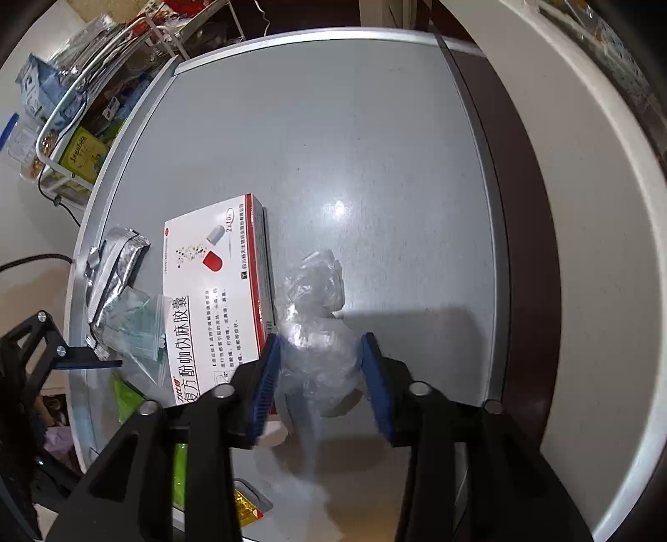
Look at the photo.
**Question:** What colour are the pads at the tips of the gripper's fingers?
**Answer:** Dark blue

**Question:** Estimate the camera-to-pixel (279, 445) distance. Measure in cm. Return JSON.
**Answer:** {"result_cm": 13.4}

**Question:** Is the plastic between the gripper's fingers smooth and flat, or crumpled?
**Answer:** Crumpled

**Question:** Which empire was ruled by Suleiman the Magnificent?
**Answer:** Suleiman the Magnificent ruled the Ottoman Empire.

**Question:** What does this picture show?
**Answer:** A black gripper with blue fingertips is closing around a crumpled translucent plastic bundle on a grey surface, next to a box with Chinese writing and some small packets.

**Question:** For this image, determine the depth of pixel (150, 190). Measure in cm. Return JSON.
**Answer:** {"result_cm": 18.8}

